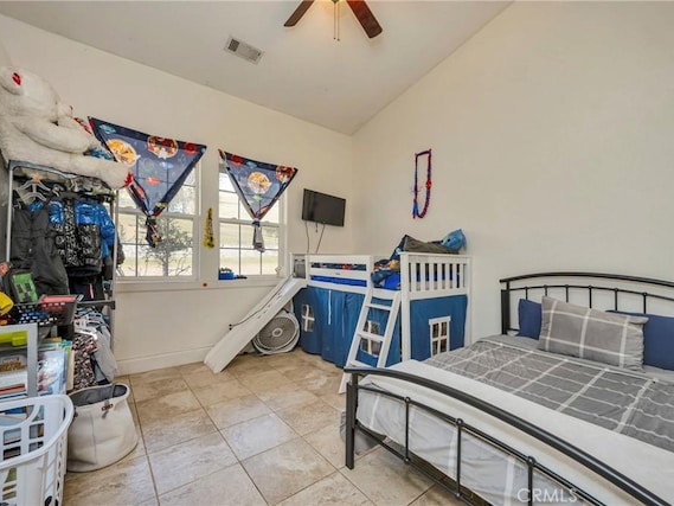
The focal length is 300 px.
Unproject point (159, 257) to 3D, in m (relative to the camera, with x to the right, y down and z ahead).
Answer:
(-1.80, 0.05, 3.14)

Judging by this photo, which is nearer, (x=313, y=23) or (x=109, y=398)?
(x=109, y=398)

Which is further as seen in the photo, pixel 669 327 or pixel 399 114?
pixel 399 114

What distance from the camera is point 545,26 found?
2.36m

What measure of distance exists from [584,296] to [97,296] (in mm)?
3666

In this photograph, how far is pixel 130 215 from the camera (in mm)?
3031

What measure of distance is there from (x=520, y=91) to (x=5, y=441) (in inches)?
153

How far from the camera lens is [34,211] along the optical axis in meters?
2.02

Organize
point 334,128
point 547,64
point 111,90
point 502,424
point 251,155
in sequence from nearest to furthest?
point 502,424
point 547,64
point 111,90
point 251,155
point 334,128

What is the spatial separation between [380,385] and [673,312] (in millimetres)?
1915

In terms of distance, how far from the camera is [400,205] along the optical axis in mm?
3644

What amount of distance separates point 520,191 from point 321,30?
7.52ft

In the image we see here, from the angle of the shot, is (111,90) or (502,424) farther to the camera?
(111,90)

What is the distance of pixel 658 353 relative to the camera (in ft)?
5.32

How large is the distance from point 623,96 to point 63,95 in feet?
14.3

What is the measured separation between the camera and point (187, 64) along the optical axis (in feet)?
9.99

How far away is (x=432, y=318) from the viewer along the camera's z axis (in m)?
2.55

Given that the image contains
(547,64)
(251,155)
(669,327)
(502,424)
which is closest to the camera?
(502,424)

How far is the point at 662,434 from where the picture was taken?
1.02 meters

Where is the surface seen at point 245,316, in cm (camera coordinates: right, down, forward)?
(-103, 73, 346)

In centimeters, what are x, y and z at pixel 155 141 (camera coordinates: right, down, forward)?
(-177, -109, 302)

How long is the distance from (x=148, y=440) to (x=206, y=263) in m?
1.79

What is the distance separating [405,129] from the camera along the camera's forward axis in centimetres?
362
